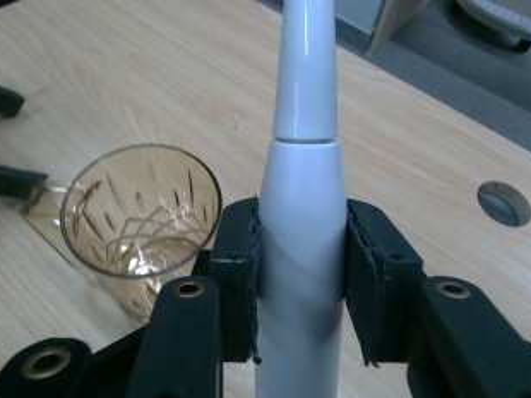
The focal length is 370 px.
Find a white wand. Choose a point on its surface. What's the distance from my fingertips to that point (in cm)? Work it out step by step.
Where the fingertips would meet: at (297, 227), depth ≈ 11.2 cm
White wand: at (300, 187), depth ≈ 8.5 cm
Ahead = object depth - fingertip depth = 8.5 - 11.2 = -2.7 cm
Right of the fingertips ≈ -0.1 cm
Down from the fingertips ≈ -1.1 cm
Straight-line distance = √(ahead² + right² + down²) = √((-2.7)² + (-0.1)² + (-1.1)²) = 2.9 cm
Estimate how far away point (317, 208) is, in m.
0.09
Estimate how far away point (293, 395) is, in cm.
9.9
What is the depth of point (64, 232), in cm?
17.5
